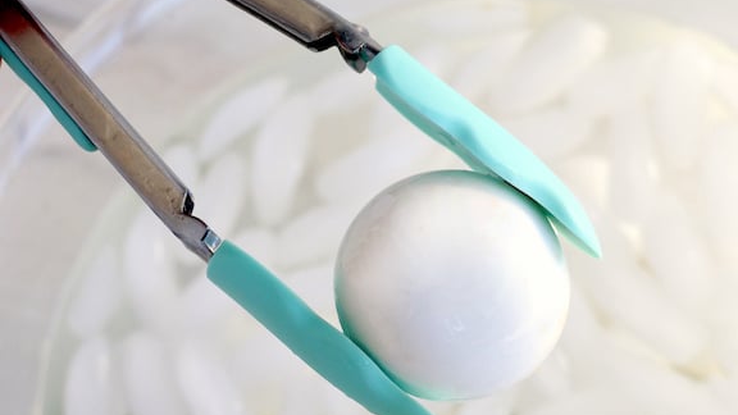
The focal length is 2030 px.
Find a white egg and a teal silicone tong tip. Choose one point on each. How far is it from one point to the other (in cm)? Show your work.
White egg: at (454, 283), depth ≈ 37.7 cm
Teal silicone tong tip: at (317, 340), depth ≈ 37.9 cm
Difference in the image plane ≈ 2.8 cm
Depth difference = 37.9 - 37.7 = 0.2 cm
Distance = √(difference in the image plane² + depth difference²) = √(2.8² + 0.2²) = 2.8 cm
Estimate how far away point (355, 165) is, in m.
0.508
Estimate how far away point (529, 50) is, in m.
0.524
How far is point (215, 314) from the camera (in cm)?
50.1
